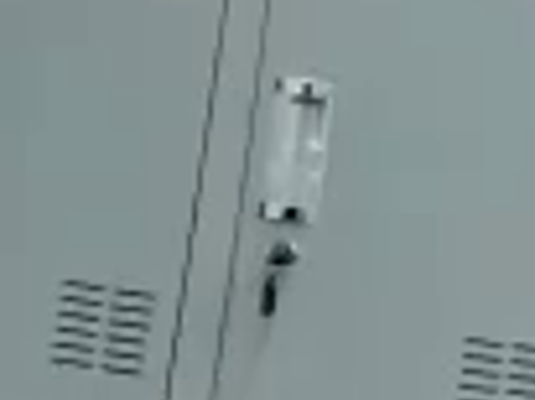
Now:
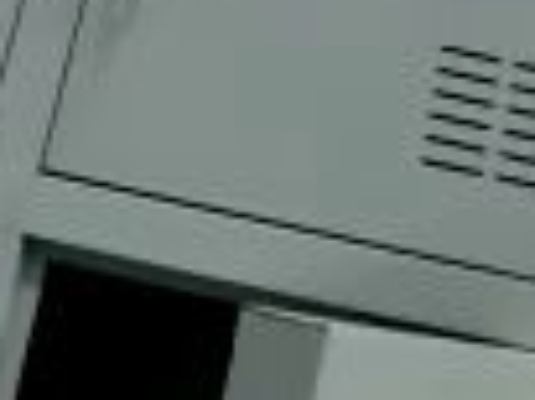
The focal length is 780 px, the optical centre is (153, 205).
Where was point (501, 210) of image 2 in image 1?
[105, 389]
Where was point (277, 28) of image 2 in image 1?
out of view
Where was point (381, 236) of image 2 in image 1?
out of view
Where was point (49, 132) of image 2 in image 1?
out of view
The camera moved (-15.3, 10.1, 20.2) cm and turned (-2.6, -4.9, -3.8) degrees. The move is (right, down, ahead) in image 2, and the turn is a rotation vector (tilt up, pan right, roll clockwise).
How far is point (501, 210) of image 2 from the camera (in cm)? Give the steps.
Same point in image 1: (105, 389)
Lens distortion: too large to triangulate
Depth ≈ 34.1 cm
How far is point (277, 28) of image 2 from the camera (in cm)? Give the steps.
Same point in image 1: out of view, so can't triangulate
Depth ≈ 36.2 cm
